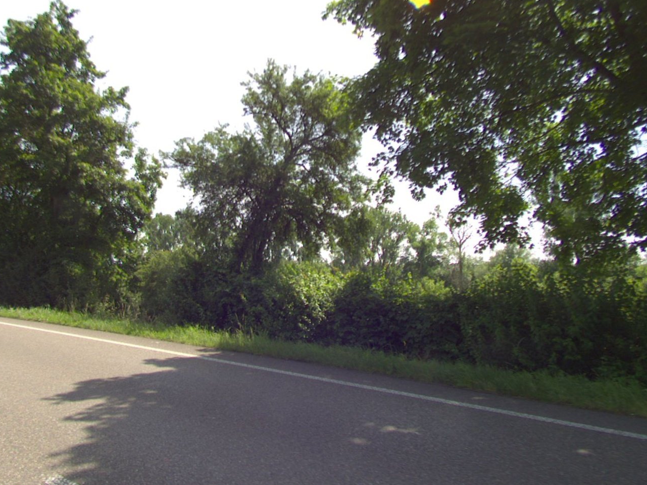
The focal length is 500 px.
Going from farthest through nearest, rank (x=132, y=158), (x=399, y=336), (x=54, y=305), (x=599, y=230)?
(x=132, y=158) → (x=54, y=305) → (x=599, y=230) → (x=399, y=336)

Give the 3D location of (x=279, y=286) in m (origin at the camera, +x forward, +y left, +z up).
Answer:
(11.47, 1.02, -0.98)

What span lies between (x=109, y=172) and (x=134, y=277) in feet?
102

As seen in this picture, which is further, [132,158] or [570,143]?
[132,158]

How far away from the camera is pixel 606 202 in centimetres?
1213

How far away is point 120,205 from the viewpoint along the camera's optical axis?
56.4ft

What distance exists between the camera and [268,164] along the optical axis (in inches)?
534

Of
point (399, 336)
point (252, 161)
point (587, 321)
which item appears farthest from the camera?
point (252, 161)

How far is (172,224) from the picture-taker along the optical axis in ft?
43.6

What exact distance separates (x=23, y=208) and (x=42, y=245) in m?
2.39

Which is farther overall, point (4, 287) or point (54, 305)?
point (54, 305)

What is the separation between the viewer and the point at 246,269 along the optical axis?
42.4 feet

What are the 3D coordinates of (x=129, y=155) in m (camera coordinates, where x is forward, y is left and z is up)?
(18.03, 7.23, 3.16)

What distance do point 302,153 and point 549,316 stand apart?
25.4ft

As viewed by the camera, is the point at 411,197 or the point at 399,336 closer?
the point at 399,336

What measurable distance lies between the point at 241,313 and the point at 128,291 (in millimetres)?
37280

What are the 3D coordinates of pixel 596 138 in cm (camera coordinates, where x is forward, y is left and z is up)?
(1081, -531, 200)

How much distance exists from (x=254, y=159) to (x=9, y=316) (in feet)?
25.3

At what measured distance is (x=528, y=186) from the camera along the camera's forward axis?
1250cm

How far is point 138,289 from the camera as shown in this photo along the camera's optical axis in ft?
149

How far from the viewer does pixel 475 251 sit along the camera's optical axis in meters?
11.3

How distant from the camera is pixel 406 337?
31.0ft

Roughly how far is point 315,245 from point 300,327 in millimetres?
6266
